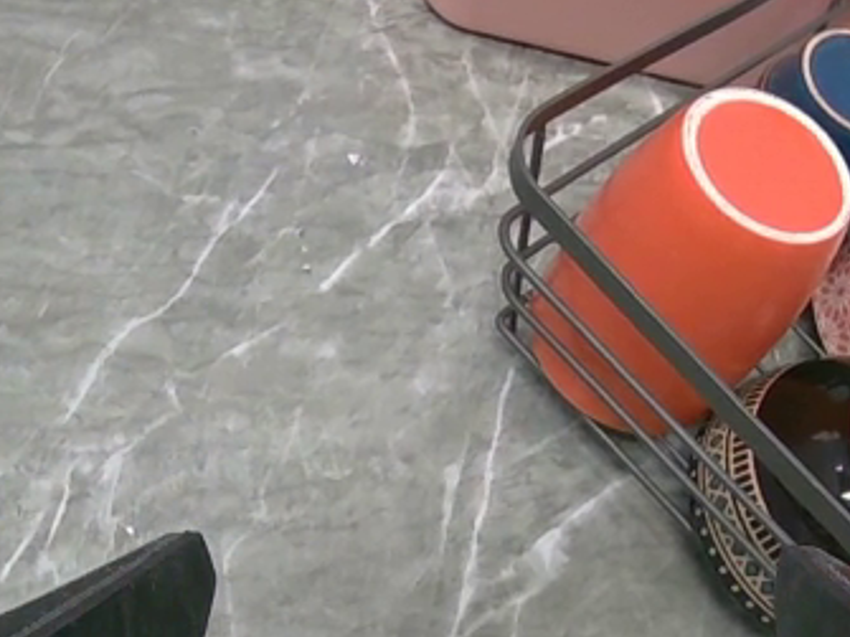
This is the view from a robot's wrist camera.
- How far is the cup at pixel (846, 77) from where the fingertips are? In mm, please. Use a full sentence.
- Measured at the fingertips, my distance to the cup at pixel (846, 77) is 285 mm.
